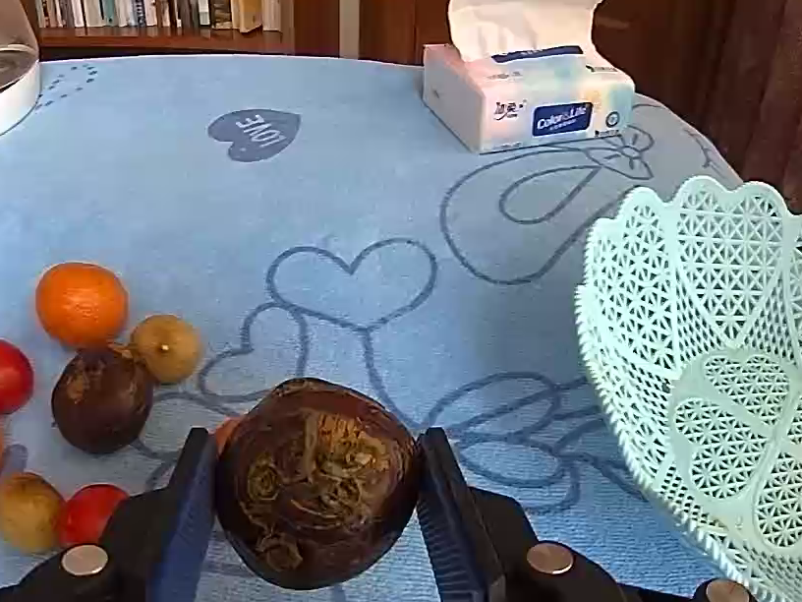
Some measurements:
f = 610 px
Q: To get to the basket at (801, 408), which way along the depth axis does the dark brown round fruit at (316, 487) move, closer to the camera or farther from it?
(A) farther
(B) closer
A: A
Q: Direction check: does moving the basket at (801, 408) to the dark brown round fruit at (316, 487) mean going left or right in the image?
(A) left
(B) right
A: A
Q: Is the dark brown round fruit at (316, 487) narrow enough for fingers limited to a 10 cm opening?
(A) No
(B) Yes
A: B
